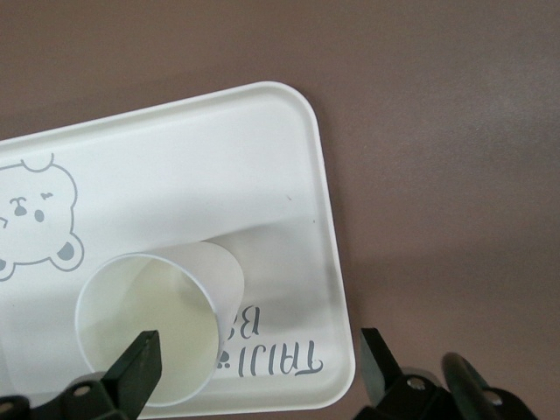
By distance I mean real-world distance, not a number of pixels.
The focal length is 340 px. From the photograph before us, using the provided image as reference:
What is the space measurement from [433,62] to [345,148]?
0.08 meters

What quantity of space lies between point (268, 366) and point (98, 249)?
0.503 feet

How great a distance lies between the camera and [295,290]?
235 millimetres

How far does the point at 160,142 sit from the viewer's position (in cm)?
23.8

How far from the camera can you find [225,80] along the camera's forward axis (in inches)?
9.07

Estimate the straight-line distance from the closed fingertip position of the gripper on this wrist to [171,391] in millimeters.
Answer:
54

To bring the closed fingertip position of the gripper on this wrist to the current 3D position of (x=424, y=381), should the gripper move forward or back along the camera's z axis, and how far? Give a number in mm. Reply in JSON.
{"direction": "back", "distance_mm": 61}

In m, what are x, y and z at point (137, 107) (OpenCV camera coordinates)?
(-0.103, -0.075, 0.241)

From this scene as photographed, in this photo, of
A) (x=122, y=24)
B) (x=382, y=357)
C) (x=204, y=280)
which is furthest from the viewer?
(x=122, y=24)

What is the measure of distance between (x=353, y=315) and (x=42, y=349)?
0.818 ft

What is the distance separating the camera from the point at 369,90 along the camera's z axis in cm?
21.8

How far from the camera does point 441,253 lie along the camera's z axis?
221mm

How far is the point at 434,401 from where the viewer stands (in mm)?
97

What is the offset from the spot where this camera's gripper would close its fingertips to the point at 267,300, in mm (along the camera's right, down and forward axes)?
(0, 3, 75)

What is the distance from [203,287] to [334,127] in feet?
0.44

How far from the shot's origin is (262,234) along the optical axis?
0.770 ft

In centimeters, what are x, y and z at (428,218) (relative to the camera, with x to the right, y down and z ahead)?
(9.5, 0.5, 22.0)

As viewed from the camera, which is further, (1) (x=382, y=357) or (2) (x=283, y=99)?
(2) (x=283, y=99)

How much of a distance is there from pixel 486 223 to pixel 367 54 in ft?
0.43

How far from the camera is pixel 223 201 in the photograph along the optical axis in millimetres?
236

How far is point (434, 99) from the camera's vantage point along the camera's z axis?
213 millimetres

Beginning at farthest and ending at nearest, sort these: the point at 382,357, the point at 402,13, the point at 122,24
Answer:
1. the point at 122,24
2. the point at 402,13
3. the point at 382,357

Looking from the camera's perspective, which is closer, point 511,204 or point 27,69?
point 511,204

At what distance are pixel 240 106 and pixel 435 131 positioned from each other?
12.8cm

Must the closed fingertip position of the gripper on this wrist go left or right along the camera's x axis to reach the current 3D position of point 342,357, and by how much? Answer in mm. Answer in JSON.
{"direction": "right", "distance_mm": 52}

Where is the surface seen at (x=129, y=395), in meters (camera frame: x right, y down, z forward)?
(-0.054, 0.065, 0.119)

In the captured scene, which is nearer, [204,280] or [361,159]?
[204,280]
